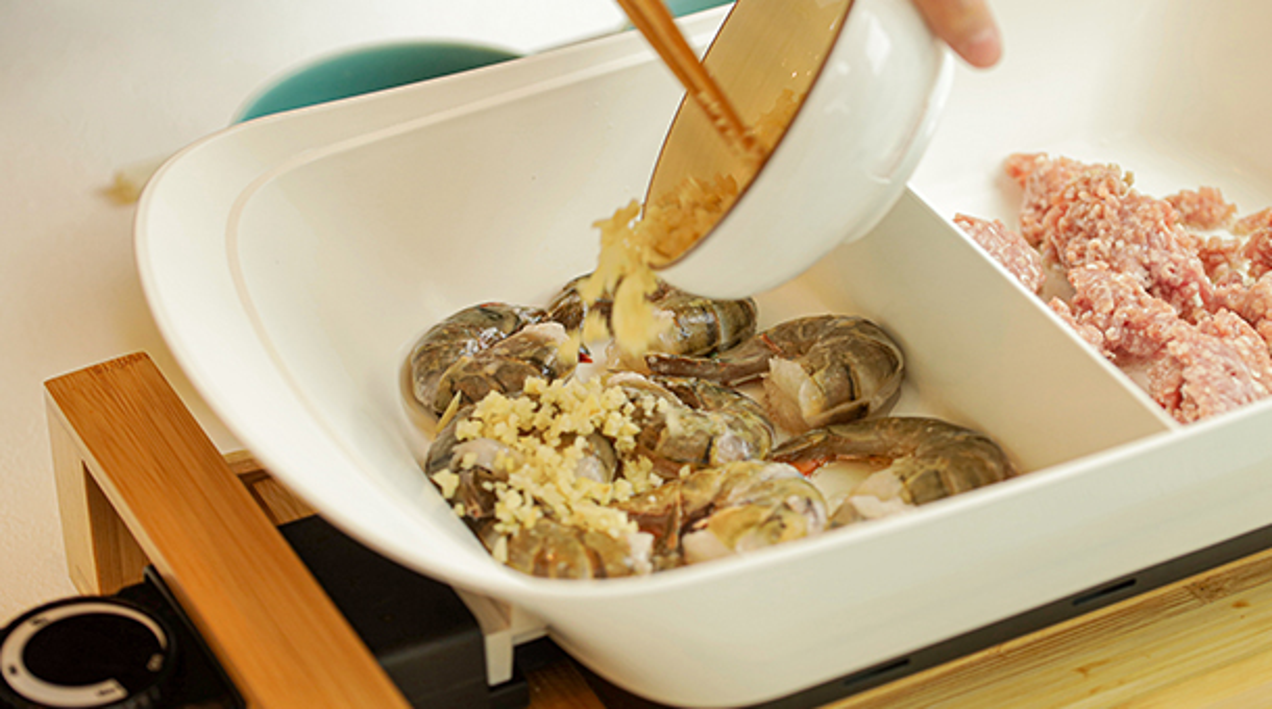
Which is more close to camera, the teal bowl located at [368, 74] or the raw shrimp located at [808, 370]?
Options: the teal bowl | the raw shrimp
the raw shrimp
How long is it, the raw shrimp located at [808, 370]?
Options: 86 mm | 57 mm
86 mm
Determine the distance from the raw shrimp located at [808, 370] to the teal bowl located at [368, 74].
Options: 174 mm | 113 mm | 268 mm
268 mm
